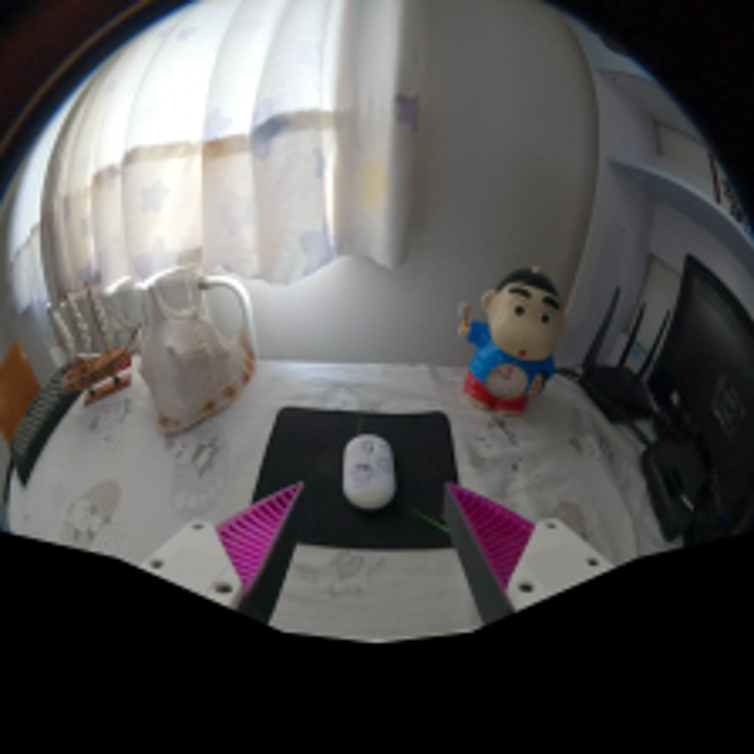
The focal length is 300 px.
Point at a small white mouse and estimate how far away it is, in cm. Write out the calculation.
Pixel: (368, 459)
Endpoints: (345, 472), (392, 472)
Apparent span = 392 - 345 = 47 px
Physical span ≈ 5.4 cm
Distance = focal length * physical span / apparent span = 300 * 5.4 / 47 = 34.5 cm
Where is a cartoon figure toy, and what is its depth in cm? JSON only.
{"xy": [513, 365], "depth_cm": 39.2}
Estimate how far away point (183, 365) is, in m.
0.323
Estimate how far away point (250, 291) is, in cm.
68.5
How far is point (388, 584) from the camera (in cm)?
24.5
